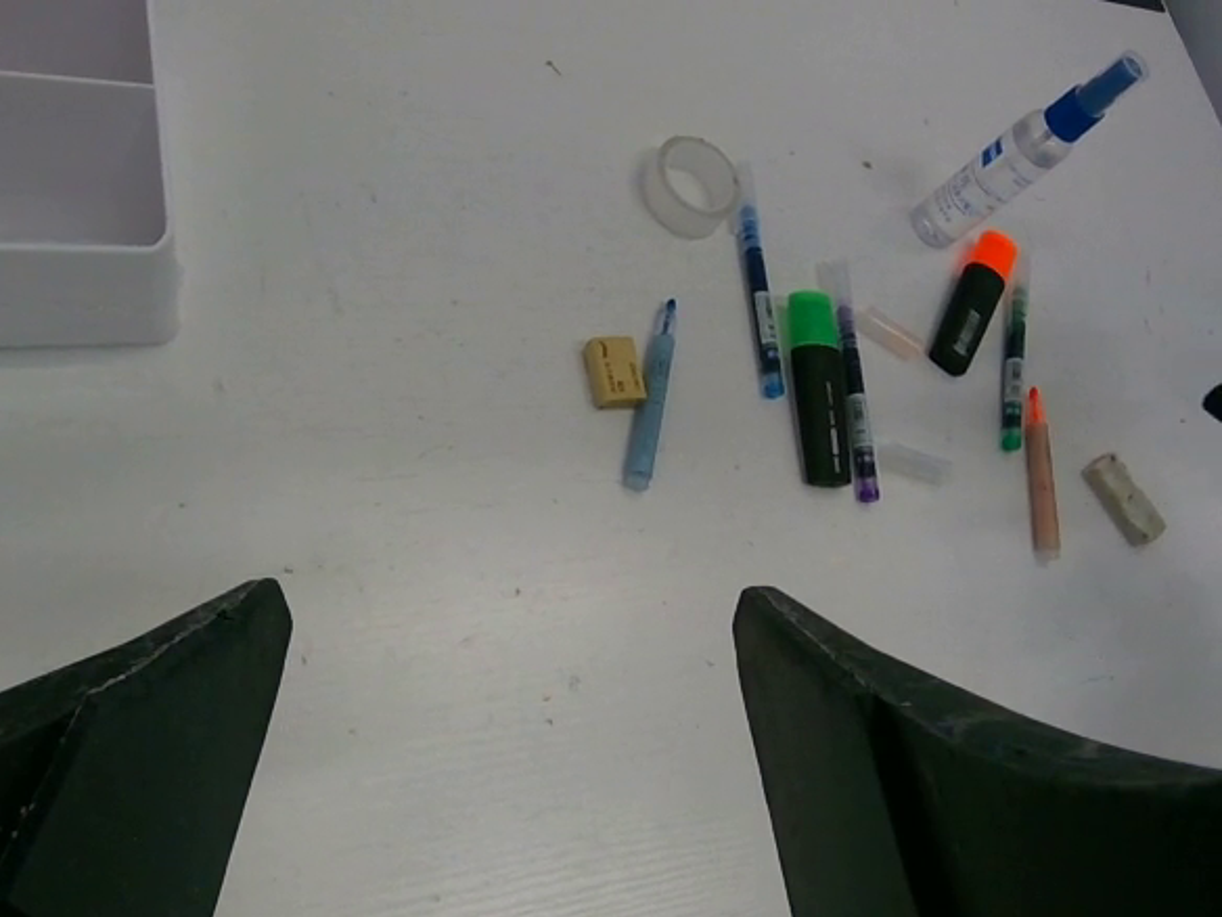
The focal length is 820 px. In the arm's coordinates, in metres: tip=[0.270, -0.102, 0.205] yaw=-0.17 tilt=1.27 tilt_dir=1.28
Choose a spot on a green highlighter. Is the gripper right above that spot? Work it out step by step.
Green highlighter: at (815, 344)
Going straight down, the gripper lands at: (357, 716)
Gap right in the picture ≈ 0.216 m
Gap up in the picture ≈ 0.193 m
Picture right, in the arm's axes = (cos(yaw), sin(yaw)) = (cos(-0.17), sin(-0.17)) = (0.986, -0.169)
Picture up, in the arm's axes = (-sin(yaw), cos(yaw)) = (0.169, 0.986)
Move = gap right × picture right + gap up × picture up = 0.216 × (0.986, -0.169) + 0.193 × (0.169, 0.986) = (0.246, 0.154) m
Goal = tip + move = (0.270, -0.102) + (0.246, 0.154) = (0.516, 0.052) m
Distance to move = √(0.246² + 0.154²) = 0.290 m
Lined up (within 0.02 m)? 0.290 ≥ 0.02, so no
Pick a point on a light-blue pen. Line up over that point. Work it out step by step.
Light-blue pen: at (639, 470)
Going straight down, the gripper lands at: (357, 716)
Gap right in the picture ≈ 0.117 m
Gap up in the picture ≈ 0.112 m
Picture right, in the arm's axes = (cos(yaw), sin(yaw)) = (cos(-0.17), sin(-0.17)) = (0.986, -0.169)
Picture up, in the arm's axes = (-sin(yaw), cos(yaw)) = (0.169, 0.986)
Move = gap right × picture right + gap up × picture up = 0.117 × (0.986, -0.169) + 0.112 × (0.169, 0.986) = (0.134, 0.091) m
Goal = tip + move = (0.270, -0.102) + (0.134, 0.091) = (0.404, -0.011) m
Distance to move = √(0.134² + 0.091²) = 0.162 m
Already lined up (within 0.02 m)? 0.162 ≥ 0.02, so no
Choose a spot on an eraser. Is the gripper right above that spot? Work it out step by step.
Eraser: at (609, 356)
Going straight down, the gripper lands at: (357, 716)
Gap right in the picture ≈ 0.101 m
Gap up in the picture ≈ 0.166 m
Picture right, in the arm's axes = (cos(yaw), sin(yaw)) = (cos(-0.17), sin(-0.17)) = (0.986, -0.169)
Picture up, in the arm's axes = (-sin(yaw), cos(yaw)) = (0.169, 0.986)
Move = gap right × picture right + gap up × picture up = 0.101 × (0.986, -0.169) + 0.166 × (0.169, 0.986) = (0.128, 0.147) m
Goal = tip + move = (0.270, -0.102) + (0.128, 0.147) = (0.398, 0.045) m
Distance to move = √(0.128² + 0.147²) = 0.195 m
Lined up (within 0.02 m)? 0.195 ≥ 0.02, so no
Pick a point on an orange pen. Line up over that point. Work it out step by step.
Orange pen: at (1038, 430)
Going straight down, the gripper lands at: (357, 716)
Gap right in the picture ≈ 0.373 m
Gap up in the picture ≈ 0.173 m
Picture right, in the arm's axes = (cos(yaw), sin(yaw)) = (cos(-0.17), sin(-0.17)) = (0.986, -0.169)
Picture up, in the arm's axes = (-sin(yaw), cos(yaw)) = (0.169, 0.986)
Move = gap right × picture right + gap up × picture up = 0.373 × (0.986, -0.169) + 0.173 × (0.169, 0.986) = (0.397, 0.108) m
Goal = tip + move = (0.270, -0.102) + (0.397, 0.108) = (0.667, 0.006) m
Distance to move = √(0.397² + 0.108²) = 0.411 m
Already lined up (within 0.02 m)? 0.411 ≥ 0.02, so no
